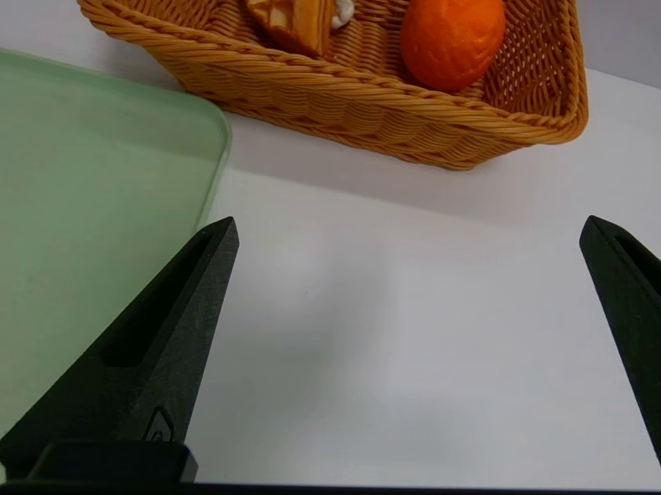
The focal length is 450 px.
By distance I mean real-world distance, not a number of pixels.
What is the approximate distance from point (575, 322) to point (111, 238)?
0.30 metres

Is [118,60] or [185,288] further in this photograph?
[118,60]

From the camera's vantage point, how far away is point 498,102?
0.34 meters

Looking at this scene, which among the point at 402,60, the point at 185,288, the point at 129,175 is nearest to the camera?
the point at 185,288

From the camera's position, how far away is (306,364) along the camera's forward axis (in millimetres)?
255

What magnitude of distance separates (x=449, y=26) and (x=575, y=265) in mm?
191

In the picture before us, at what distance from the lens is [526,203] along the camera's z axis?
1.085ft

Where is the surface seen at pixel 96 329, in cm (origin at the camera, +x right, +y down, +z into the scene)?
(-12.4, 4.4, 24.8)

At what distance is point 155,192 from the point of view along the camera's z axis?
289 mm

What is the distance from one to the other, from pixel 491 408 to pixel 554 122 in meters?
0.17

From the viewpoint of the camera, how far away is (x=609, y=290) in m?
0.10

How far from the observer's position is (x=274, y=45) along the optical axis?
34.8cm

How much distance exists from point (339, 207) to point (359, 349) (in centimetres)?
9.7

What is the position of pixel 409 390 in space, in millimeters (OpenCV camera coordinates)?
(46, 84, 256)

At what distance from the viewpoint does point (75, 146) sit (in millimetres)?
294

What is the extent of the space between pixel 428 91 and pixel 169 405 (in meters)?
0.21

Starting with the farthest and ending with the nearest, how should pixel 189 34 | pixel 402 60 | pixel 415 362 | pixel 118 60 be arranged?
1. pixel 402 60
2. pixel 118 60
3. pixel 415 362
4. pixel 189 34

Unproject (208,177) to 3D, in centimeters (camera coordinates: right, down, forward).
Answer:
(-7.9, -4.5, 29.8)

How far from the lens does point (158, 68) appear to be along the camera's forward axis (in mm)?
337

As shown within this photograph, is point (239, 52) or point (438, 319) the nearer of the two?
point (239, 52)

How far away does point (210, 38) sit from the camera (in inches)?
9.29

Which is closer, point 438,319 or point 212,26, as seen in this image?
point 438,319

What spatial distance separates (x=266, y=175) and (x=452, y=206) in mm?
133
